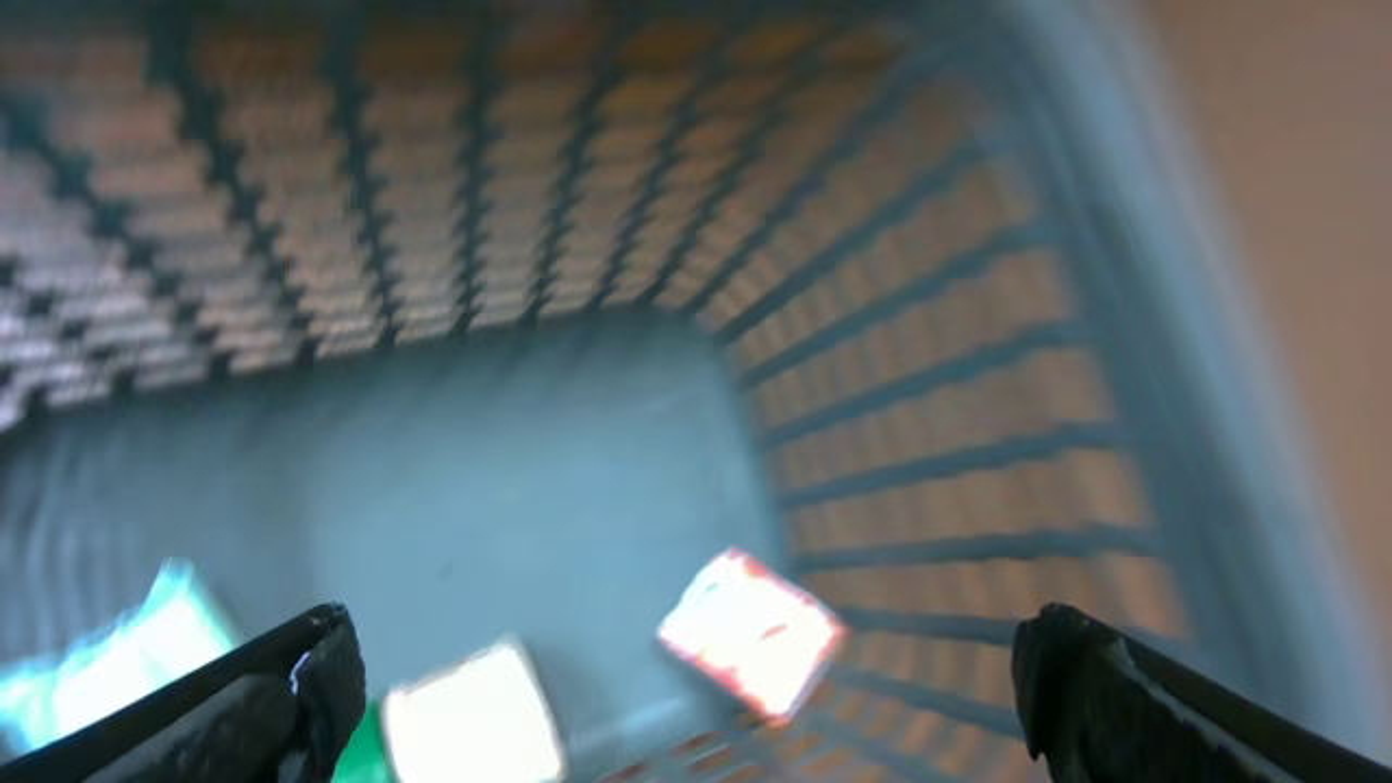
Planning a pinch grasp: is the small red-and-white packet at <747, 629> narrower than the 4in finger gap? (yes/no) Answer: Yes.
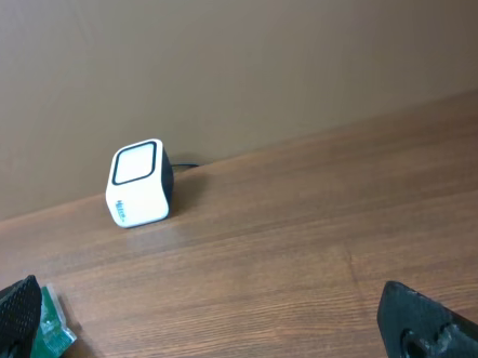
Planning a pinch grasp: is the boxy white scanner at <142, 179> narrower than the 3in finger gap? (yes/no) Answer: No.
